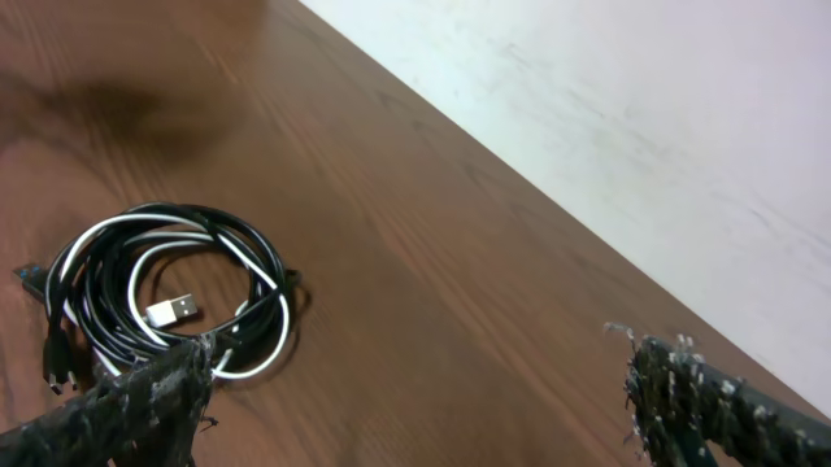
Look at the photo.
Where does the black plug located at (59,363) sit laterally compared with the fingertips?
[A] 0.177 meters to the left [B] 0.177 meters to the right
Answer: [A]
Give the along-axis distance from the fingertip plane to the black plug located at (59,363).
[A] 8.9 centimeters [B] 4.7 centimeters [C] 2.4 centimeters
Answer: [A]
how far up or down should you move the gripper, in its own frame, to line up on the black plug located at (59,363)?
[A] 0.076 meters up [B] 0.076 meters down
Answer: [B]
